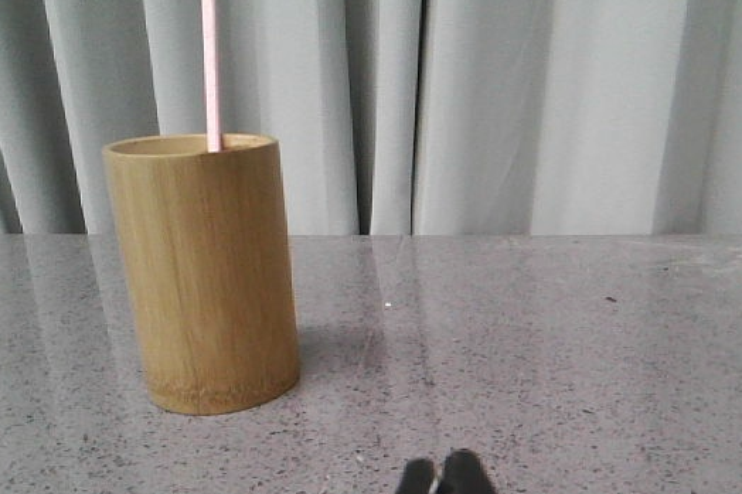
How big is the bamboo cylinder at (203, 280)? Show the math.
Actual span ≈ 14.7 cm
Edge pixels: (189, 135), (217, 413)
Apparent span = √((217 - 189)² + (413 - 135)²) = 279 px
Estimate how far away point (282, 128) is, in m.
0.67
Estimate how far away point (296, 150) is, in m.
0.67
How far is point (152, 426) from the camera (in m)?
0.34
